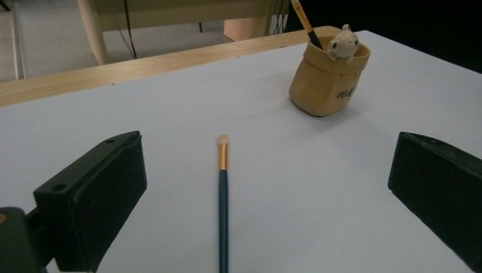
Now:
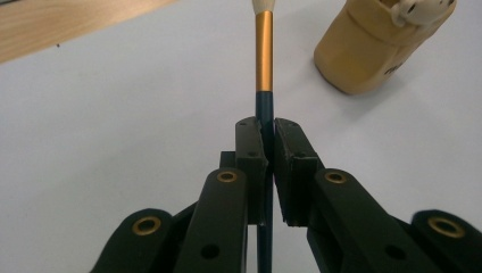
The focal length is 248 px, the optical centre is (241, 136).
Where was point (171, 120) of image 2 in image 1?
[184, 125]
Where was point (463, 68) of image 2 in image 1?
[404, 107]
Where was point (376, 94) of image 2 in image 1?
[338, 118]
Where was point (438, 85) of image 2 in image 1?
[386, 115]
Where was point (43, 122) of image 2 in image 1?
[96, 122]
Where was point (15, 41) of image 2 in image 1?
[83, 87]
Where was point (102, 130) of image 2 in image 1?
[136, 128]
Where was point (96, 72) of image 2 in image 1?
[135, 98]
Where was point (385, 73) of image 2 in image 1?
[338, 96]
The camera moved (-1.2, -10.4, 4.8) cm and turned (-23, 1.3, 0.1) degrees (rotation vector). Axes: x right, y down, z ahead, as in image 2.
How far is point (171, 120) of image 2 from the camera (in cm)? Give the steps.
In image 1: (184, 125)
Lens distortion: small
Corrected for the turn = (184, 125) rotated by (23, -1.3, -0.1) degrees = (171, 17)
Disparity in y = 17 − 120 = -103 px
Pixels from centre = 17 − 136 = -119 px
Depth = (focal length × move down − pixels from centre × move ahead) / disparity = (248 × (-10.4) − (-119) × 4.8) / (-103) = (-2579.2 − (-571.2)) / (-103) = -2008 / (-103) = 19.5 cm
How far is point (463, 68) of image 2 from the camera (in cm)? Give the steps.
In image 1: (404, 107)
Lens distortion: small
Corrected for the turn = (404, 107) rotated by (23, -1.3, -0.1) degrees = (418, -4)
Disparity in y = -4 − 68 = -72 px
Pixels from centre = -4 − 136 = -140 px
Depth = (focal length × move down − pixels from centre × move ahead) / disparity = (248 × (-10.4) − (-140) × 4.8) / (-72) = (-2579.2 − (-672)) / (-72) = -1907.2 / (-72) = 26.5 cm
